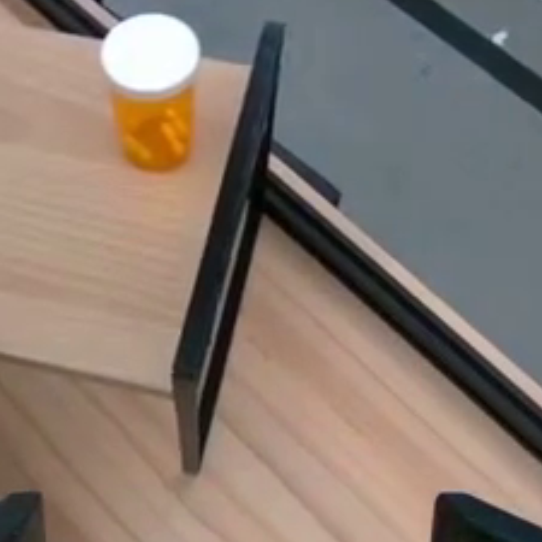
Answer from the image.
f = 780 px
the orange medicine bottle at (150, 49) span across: 38 mm
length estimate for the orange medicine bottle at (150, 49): 74 mm
